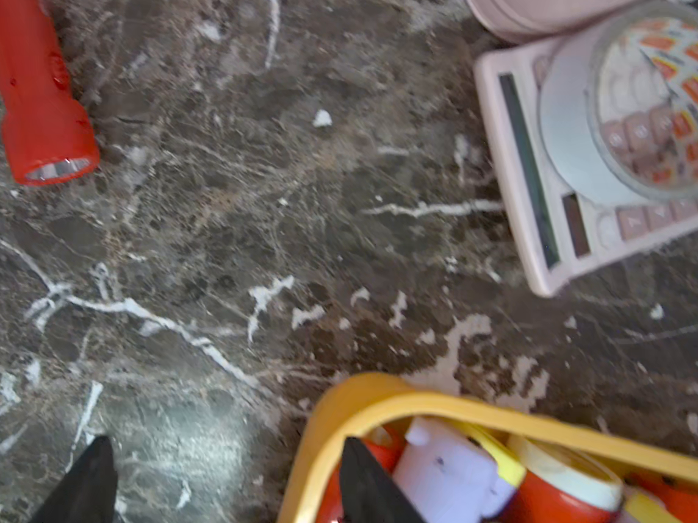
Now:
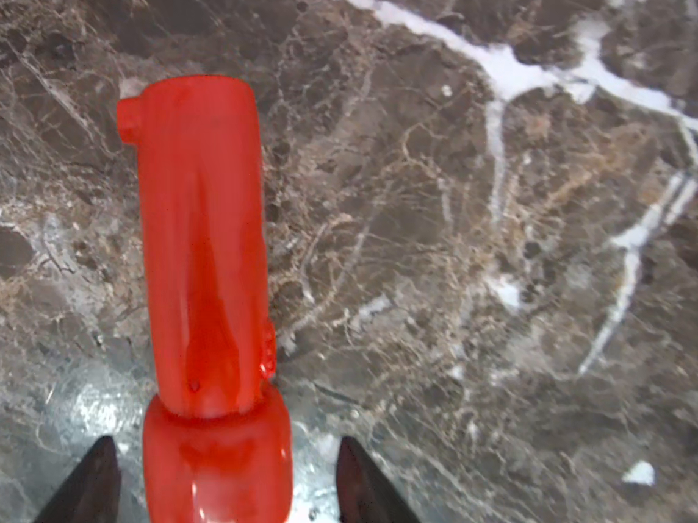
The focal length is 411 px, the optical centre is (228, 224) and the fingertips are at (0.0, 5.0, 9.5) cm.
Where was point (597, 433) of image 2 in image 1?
[289, 101]
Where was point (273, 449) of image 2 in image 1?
[71, 116]
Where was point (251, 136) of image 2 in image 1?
out of view
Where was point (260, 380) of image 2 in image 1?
[55, 82]
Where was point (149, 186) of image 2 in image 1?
out of view
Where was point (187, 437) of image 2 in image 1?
[18, 114]
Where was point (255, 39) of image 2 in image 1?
out of view
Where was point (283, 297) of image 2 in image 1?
[86, 70]
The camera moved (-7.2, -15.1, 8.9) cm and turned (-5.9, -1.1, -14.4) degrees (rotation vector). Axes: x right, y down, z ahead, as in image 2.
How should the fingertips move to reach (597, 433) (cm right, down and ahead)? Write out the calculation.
Match in image 1: (289, 101)
Lens distortion: small
Corrected for the turn = (289, 101) rotated by (5.9, 1.1, 14.4) degrees = (335, 74)
Shift in y = 74 - 433 = -359 px
Pixels from centre = 74 - 224 = -150 px
Depth = (focal length * move down - pixels from centre * move ahead) / shift = (411 * (-15.1) - (-150) * 8.9) / (-359) = (-6206.1 - (-1335)) / (-359) = -4871.1 / (-359) = 13.6 cm
Right of the camera ~ 12.3 cm
Down from the camera ~ 6.5 cm
Offset = (right, down, depth) - fingertips = (12.3, 6.5, 13.6) - (0.0, 5.0, 9.5) = (12.3, 1.5, 4.1) cm
Would closing now pinch that exact spot? no
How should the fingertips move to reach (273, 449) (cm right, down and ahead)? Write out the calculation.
Match in image 1: (71, 116)
Lens distortion: small
Corrected for the turn = (71, 116) rotated by (5.9, 1.1, 14.4) degrees = (112, 34)
Shift in y = 34 - 449 = -415 px
Pixels from centre = 34 - 224 = -190 px
Depth = (focal length * move down - pixels from centre * move ahead) / shift = (411 * (-15.1) - (-190) * 8.9) / (-415) = (-6206.1 - (-1691)) / (-415) = -4515.1 / (-415) = 10.9 cm
Right of the camera ~ 1.2 cm
Down from the camera ~ 5.6 cm
Offset = (right, down, depth) - fingertips = (1.2, 5.6, 10.9) - (0.0, 5.0, 9.5) = (1.2, 0.6, 1.4) cm
Would closing now pinch that exact spot? maybe
